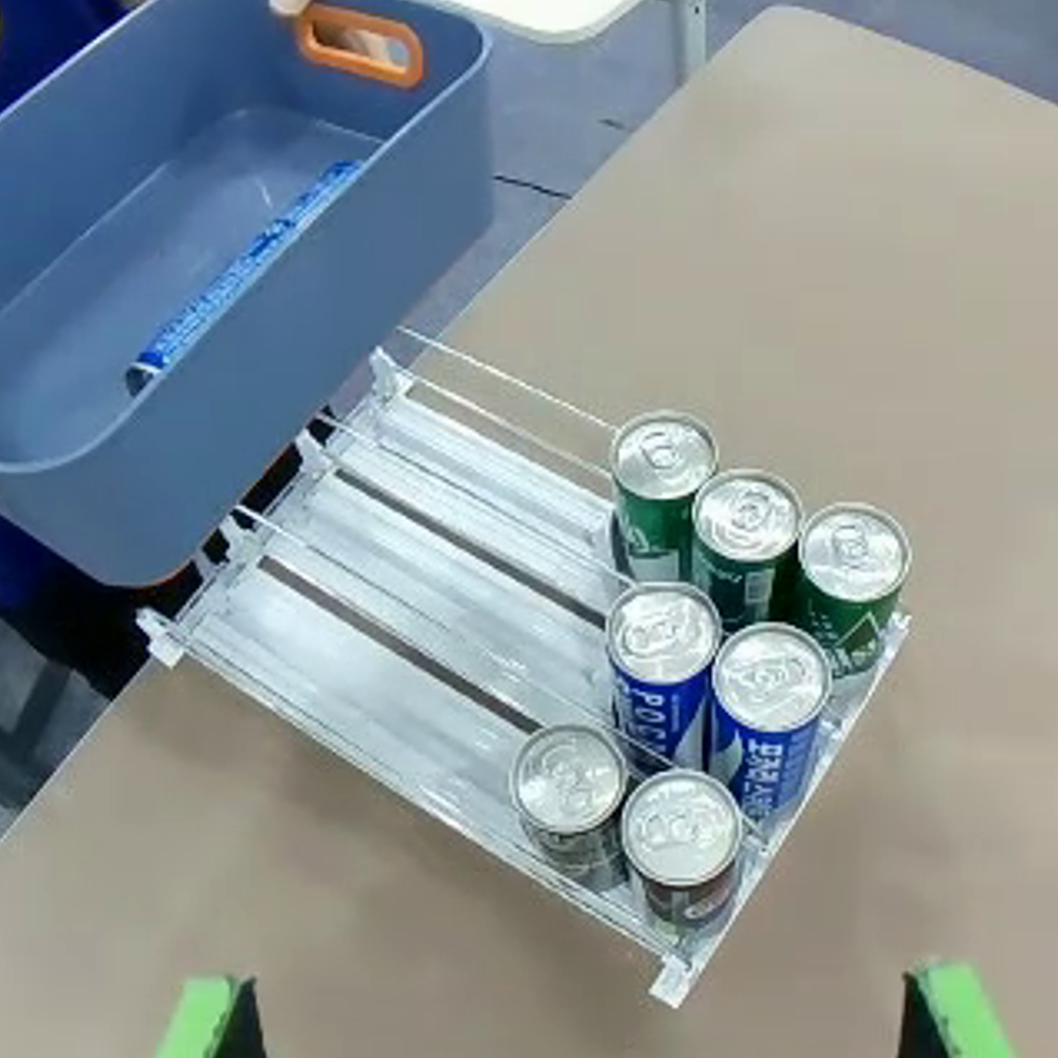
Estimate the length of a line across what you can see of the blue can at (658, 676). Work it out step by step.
True size ≈ 4.4 cm
Edges: (612, 683), (708, 670)
Size in pixels = √((708 - 612)² + (683 - 670)²) = 97 px
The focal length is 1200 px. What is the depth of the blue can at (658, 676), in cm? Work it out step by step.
Depth = focal length · true size / size in pixels = 1200 · 4.4 / 97 = 54.4 cm
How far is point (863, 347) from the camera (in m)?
0.765
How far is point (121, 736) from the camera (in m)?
0.684
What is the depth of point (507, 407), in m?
0.767
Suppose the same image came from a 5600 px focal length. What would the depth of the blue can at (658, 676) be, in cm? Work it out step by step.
Depth = focal length · true size / size in pixels = 5600 · 4.4 / 97 = 254.0 cm
